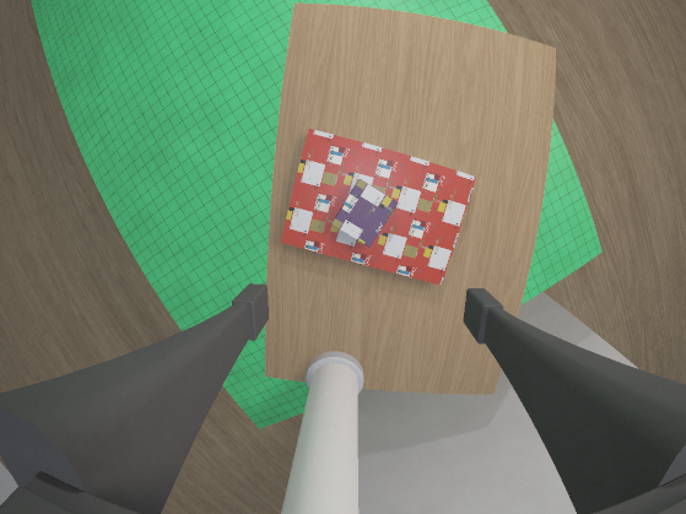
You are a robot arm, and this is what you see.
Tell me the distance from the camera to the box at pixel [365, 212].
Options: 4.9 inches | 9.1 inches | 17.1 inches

17.1 inches

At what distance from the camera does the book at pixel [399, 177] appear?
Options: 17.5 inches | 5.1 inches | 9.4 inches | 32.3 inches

17.5 inches

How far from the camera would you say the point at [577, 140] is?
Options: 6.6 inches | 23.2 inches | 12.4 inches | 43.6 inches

43.6 inches

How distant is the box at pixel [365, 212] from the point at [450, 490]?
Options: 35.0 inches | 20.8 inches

20.8 inches

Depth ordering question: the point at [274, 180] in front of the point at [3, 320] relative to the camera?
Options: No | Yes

Yes

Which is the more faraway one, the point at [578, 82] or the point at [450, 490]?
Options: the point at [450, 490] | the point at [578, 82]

the point at [578, 82]

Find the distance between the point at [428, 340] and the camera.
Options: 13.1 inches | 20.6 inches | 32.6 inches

20.6 inches

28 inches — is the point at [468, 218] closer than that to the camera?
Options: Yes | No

Yes

